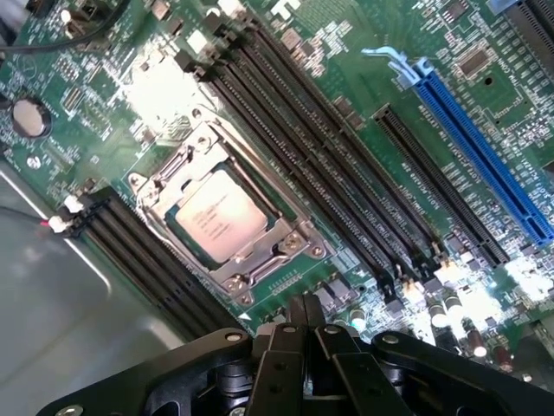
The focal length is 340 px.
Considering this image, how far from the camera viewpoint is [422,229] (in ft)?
0.54

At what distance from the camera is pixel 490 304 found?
0.17 m

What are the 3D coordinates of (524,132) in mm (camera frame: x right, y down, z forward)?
(106, -34, 144)

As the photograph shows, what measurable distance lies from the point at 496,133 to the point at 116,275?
0.23 metres

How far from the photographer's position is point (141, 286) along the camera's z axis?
0.22 metres

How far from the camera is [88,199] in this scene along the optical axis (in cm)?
18.5

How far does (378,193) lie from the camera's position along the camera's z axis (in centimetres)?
16.5

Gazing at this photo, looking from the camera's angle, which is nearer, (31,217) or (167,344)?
(31,217)

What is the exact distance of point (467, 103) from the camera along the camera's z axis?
0.14m

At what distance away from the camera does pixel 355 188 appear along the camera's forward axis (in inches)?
6.41

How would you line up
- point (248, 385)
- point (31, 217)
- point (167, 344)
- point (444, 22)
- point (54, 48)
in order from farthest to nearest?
point (167, 344) → point (31, 217) → point (54, 48) → point (444, 22) → point (248, 385)

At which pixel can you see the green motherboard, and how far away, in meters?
(346,60), 0.150 meters

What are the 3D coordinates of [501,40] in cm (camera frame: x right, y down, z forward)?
(9.0, -6.9, 13.5)

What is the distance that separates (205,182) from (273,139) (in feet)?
0.14

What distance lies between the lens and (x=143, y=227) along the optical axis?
204 mm

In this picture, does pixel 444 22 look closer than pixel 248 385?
No

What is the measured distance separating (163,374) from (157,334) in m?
0.16

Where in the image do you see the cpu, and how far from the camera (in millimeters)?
[221,215], 182 millimeters

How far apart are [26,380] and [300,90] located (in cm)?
18.6
